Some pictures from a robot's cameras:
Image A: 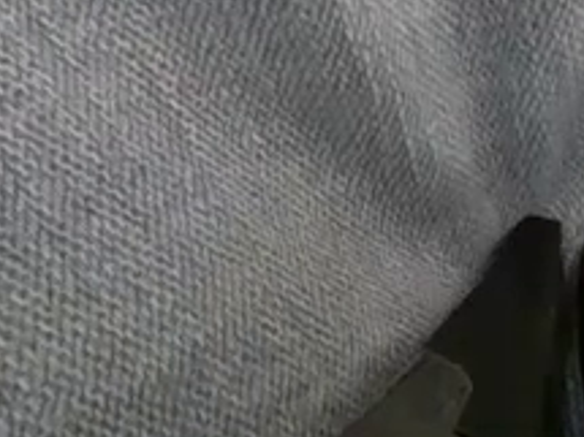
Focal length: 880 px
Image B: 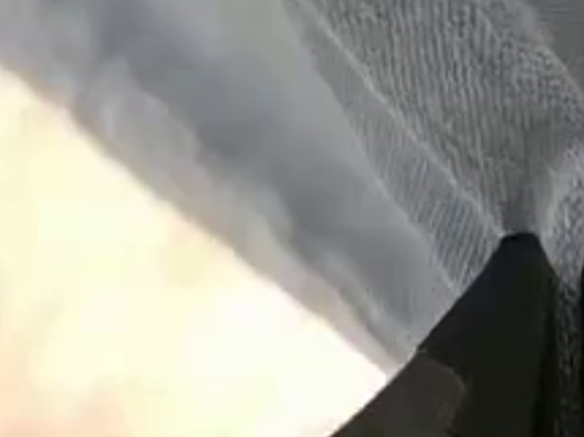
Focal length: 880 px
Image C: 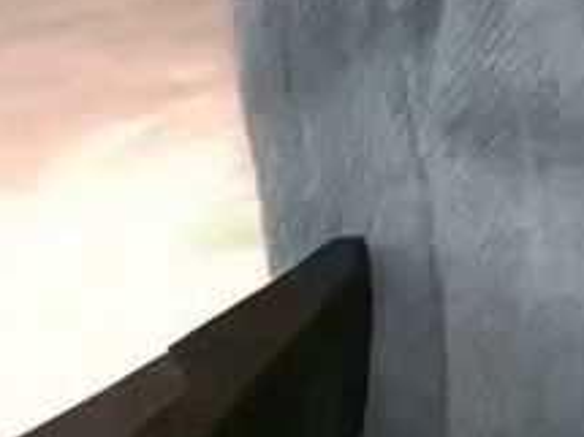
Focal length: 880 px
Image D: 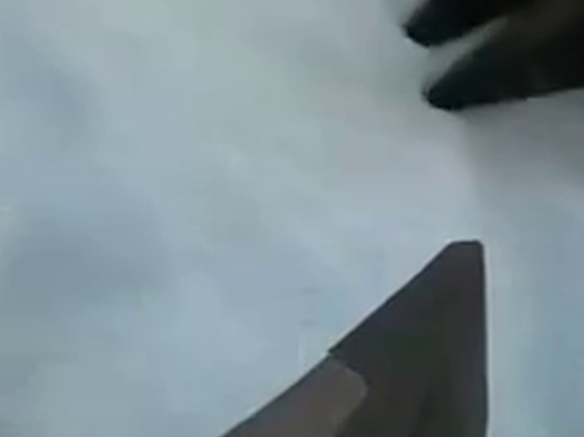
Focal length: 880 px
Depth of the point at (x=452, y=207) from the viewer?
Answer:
That's 24.8 centimetres.
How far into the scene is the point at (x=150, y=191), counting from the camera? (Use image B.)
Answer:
20.3 centimetres, roughly.
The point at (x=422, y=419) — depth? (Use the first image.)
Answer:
Roughly 6.5 centimetres from the viewpoint.
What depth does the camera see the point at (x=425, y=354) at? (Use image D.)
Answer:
Its depth is about 7.5 centimetres.
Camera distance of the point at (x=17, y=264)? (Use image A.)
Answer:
Estimated at 8.4 centimetres.
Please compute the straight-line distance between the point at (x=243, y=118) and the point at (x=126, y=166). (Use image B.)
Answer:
Around 3.8 centimetres, point to point.
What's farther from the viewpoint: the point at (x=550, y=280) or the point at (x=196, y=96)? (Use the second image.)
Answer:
The point at (x=196, y=96) is the farther one.
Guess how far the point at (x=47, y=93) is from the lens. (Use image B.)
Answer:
Roughly 21.5 centimetres from the viewpoint.
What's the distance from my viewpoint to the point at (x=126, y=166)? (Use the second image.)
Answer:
20.6 centimetres.
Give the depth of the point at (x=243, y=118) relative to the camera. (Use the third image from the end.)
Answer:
Maybe 18.0 centimetres.
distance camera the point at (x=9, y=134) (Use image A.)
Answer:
I'd estimate 8.2 centimetres.
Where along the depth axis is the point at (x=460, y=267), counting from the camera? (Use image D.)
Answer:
I'd estimate 9.6 centimetres.
